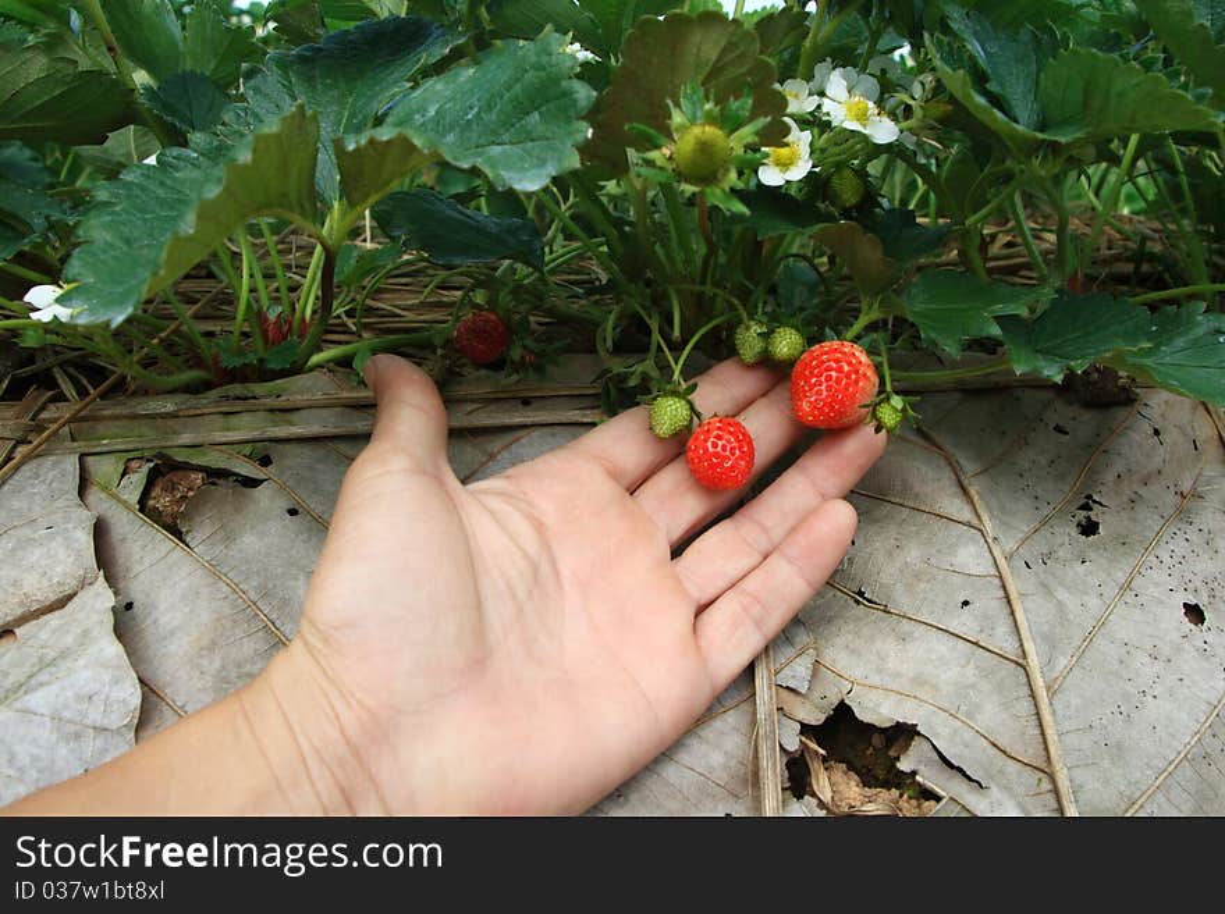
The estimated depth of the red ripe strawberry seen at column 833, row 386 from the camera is 40.3 cm.
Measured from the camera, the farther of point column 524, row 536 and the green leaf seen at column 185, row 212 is point column 524, row 536.
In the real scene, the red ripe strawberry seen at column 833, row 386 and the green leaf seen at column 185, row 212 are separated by 18.5 cm, point to point.
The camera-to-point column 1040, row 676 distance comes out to 40.8 cm.
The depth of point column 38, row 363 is 46.5 cm.
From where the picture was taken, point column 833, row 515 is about 41.5 cm away.
